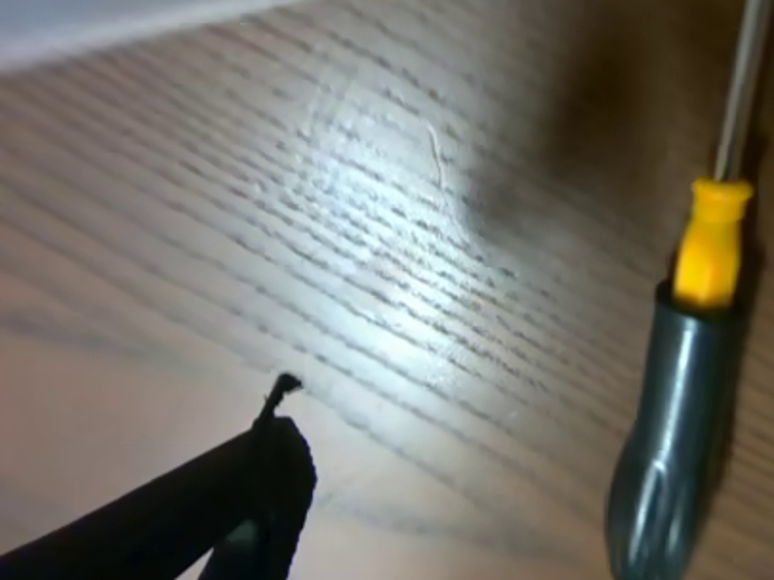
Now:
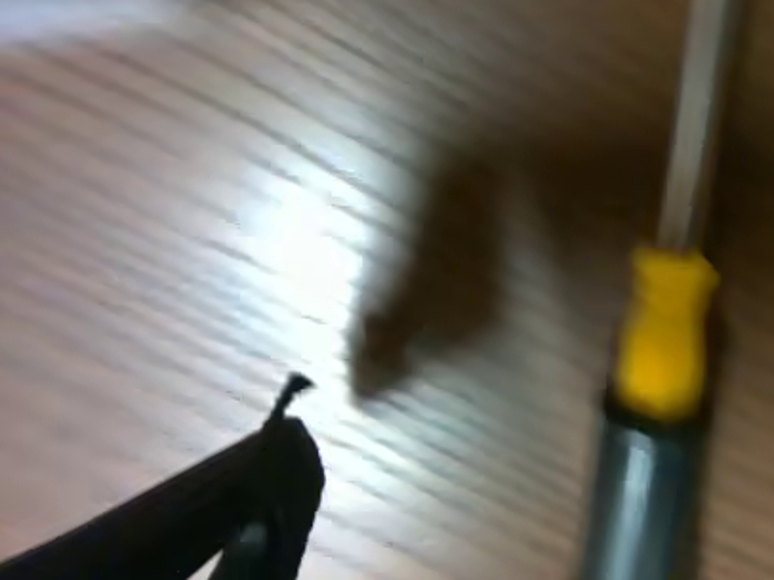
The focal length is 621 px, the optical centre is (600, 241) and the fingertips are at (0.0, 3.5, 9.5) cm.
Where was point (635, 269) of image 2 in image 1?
[692, 194]
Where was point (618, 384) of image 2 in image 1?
[672, 284]
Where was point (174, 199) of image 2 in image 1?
[322, 125]
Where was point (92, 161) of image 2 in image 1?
[267, 96]
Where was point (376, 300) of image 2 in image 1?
[473, 210]
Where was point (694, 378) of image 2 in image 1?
[734, 278]
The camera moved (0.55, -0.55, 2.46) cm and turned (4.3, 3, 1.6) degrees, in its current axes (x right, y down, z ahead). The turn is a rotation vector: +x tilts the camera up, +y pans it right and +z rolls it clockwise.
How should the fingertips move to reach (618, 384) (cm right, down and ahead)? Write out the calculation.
In image 1: (672, 284)
Lens distortion: small
Corrected for the turn = (672, 284) rotated by (-4.3, -3, -1.6) degrees = (641, 329)
Disparity in y = 329 - 384 = -55 px
Pixels from centre = 329 - 241 = 88 px
Depth = (focal length × move down - pixels from centre × move ahead) / disparity = (621 × (-0.55) - 88 × 2.46) / (-55) = (-341.55 - 216.48) / (-55) = -558.03 / (-55) = 10.1 cm
Right of the camera = (x - centre x) × depth / focal length = (618 - 600) × 10.1 / 621 = 0.3 cm
Down from the camera = (y - centre y) × depth / focal length = (384 - 241) × 10.1 / 621 = 2.3 cm
Offset = (right, down, depth) - fingertips = (0.3, 2.3, 10.1) - (0.0, 3.5, 9.5) = (0.3, -1.2, 0.6) cm
Between the fingers? maybe
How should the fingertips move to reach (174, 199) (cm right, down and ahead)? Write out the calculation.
In image 1: (322, 125)
Lens distortion: small
Corrected for the turn = (322, 125) rotated by (-4.3, -3, -1.6) degrees = (283, 179)
Disparity in x = 283 - 174 = 109 px
Pixels from centre = 283 - 600 = -317 px
Depth = (focal length × move right - pixels from centre × move ahead) / disparity = (621 × 0.55 - (-317) × 2.46) / 109 = (341.55 - (-779.82)) / 109 = 1121.37 / 109 = 10.3 cm
Right of the camera = (x - centre x) × depth / focal length = (174 - 600) × 10.3 / 621 = -7.1 cm
Down from the camera = (y - centre y) × depth / focal length = (199 - 241) × 10.3 / 621 = -0.7 cm
Offset = (right, down, depth) - fingertips = (-7.1, -0.7, 10.3) - (0.0, 3.5, 9.5) = (-7.1, -4.2, 0.8) cm
Between the fingers? no
